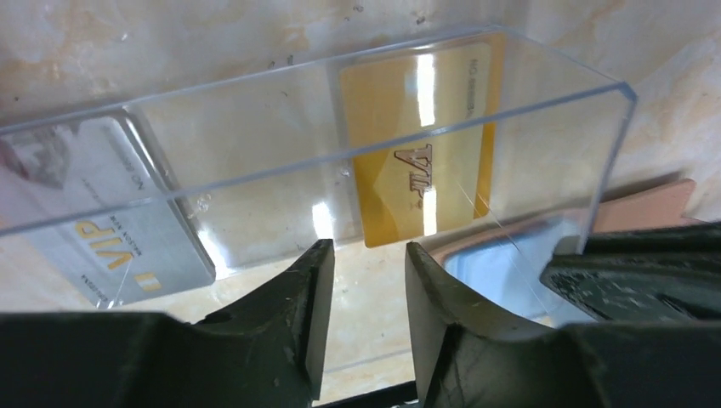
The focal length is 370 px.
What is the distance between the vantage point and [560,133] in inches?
6.64

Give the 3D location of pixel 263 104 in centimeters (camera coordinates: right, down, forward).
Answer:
(-3.7, -3.6, 13.2)

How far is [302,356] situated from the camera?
0.09m

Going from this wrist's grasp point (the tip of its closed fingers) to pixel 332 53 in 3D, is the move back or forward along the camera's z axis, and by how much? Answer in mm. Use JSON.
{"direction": "back", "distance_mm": 23}

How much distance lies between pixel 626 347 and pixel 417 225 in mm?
154

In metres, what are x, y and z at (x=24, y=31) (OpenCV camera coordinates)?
(-0.099, -0.050, 0.105)

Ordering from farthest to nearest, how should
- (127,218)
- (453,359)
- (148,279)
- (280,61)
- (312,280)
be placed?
(148,279) > (127,218) > (280,61) > (312,280) > (453,359)

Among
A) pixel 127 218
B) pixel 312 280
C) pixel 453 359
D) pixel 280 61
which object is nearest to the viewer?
pixel 453 359

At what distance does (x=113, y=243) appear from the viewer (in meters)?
0.16

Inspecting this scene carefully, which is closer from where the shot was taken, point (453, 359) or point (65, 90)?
point (453, 359)

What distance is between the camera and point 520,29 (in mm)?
134

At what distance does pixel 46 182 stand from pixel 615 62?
0.23m

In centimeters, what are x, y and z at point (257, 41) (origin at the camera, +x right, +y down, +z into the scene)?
(-3.6, -5.3, 11.9)

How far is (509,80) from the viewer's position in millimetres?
146

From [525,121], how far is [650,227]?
13.2 centimetres

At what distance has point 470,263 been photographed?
199 millimetres

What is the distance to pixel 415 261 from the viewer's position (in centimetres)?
12.0

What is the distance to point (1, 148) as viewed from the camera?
4.87 inches

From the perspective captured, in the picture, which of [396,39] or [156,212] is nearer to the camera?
[396,39]

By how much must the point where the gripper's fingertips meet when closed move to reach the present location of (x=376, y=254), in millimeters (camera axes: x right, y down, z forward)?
(5, 7, 46)

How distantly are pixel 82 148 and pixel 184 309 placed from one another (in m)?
0.10

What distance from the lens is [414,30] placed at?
12.7cm

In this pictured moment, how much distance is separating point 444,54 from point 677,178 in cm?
17.1

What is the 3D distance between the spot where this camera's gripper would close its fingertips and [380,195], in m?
0.03

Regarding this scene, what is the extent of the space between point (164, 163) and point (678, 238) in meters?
0.17

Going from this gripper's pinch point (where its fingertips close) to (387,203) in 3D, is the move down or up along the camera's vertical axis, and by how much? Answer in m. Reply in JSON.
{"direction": "up", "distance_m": 0.020}

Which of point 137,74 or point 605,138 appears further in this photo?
point 605,138
